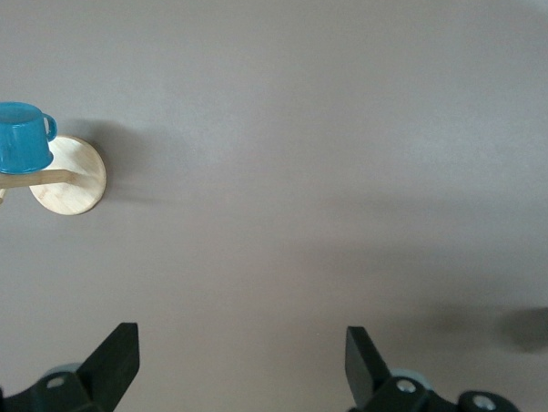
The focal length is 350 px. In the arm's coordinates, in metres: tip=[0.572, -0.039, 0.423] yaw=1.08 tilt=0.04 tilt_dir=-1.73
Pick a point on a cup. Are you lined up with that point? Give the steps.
Cup: pixel (16, 135)
Going straight down, the gripper lands at: (268, 224)
Gap right in the picture ≈ -0.300 m
Gap up in the picture ≈ 0.135 m
Picture right, in the arm's axes = (cos(yaw), sin(yaw)) = (cos(1.08), sin(1.08)) = (0.471, 0.882)
Picture up, in the arm's axes = (-sin(yaw), cos(yaw)) = (-0.882, 0.471)
Move = gap right × picture right + gap up × picture up = -0.300 × (0.471, 0.882) + 0.135 × (-0.882, 0.471) = (-0.260, -0.201) m
Goal = tip + move = (0.572, -0.039) + (-0.260, -0.201) = (0.312, -0.240) m
Length of the move = √((-0.260)² + (-0.201)²) = 0.329 m
Lined up (within 0.02 m)? 0.329 ≥ 0.02, so no
